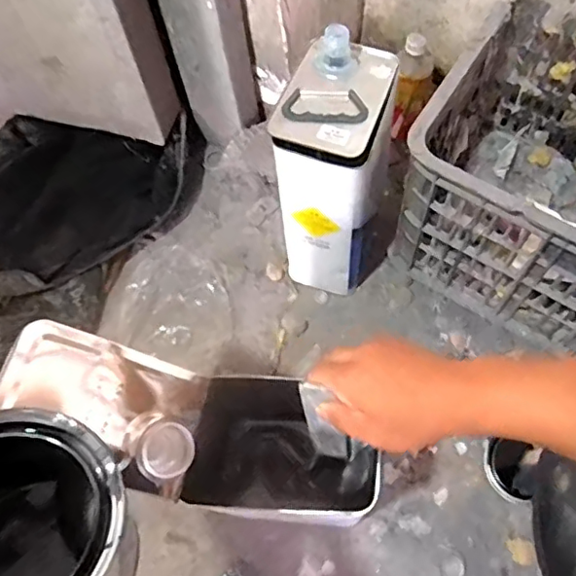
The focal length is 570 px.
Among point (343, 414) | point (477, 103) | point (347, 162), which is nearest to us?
point (343, 414)

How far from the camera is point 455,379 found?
0.382m

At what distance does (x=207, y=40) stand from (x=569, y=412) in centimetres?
66.8

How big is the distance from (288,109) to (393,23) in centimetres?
49.8

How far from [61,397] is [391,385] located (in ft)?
0.818

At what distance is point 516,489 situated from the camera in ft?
2.337

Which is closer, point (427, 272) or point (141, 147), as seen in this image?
point (427, 272)

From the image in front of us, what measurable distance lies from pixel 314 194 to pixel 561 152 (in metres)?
0.497

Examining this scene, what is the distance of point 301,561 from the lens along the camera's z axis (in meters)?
0.698

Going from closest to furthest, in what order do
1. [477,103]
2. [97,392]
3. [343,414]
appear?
1. [343,414]
2. [97,392]
3. [477,103]

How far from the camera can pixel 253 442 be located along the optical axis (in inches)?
26.46

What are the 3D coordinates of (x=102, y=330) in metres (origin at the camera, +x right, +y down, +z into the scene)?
(-0.260, 0.059, 0.861)

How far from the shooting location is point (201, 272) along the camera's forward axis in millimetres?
886

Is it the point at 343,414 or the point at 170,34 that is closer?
the point at 343,414

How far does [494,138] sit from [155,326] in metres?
0.604

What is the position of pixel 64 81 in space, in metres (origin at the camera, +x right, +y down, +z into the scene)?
(-0.311, -0.294, 0.848)

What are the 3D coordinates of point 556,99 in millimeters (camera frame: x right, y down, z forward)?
(408, -288, 820)

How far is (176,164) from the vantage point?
0.919 meters

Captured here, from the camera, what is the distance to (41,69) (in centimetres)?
84.2

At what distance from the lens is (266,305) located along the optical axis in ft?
2.785

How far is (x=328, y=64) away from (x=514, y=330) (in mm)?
440

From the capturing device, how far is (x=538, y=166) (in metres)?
0.856
